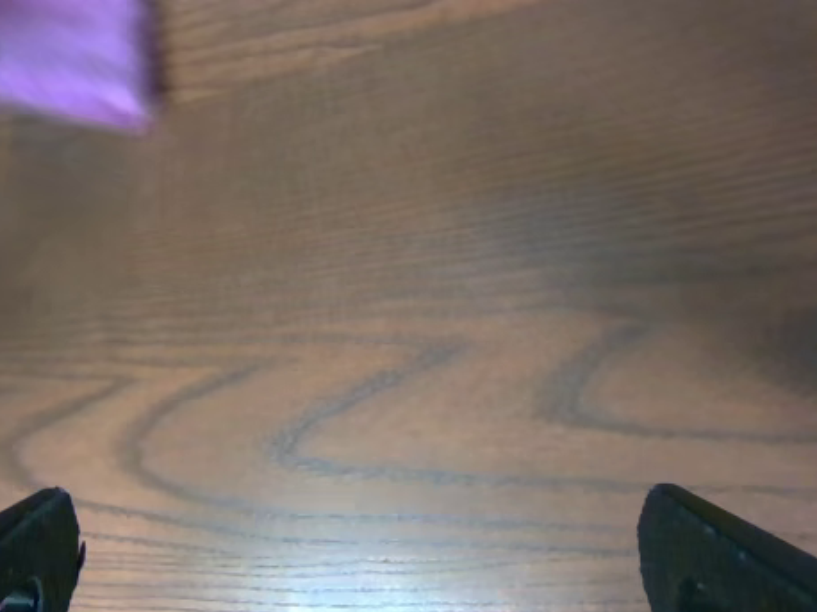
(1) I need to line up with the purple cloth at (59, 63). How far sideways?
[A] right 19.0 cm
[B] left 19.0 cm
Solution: B
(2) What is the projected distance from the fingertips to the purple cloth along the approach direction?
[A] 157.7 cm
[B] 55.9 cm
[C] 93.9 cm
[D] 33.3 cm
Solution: D
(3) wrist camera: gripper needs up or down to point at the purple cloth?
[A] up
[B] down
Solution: A
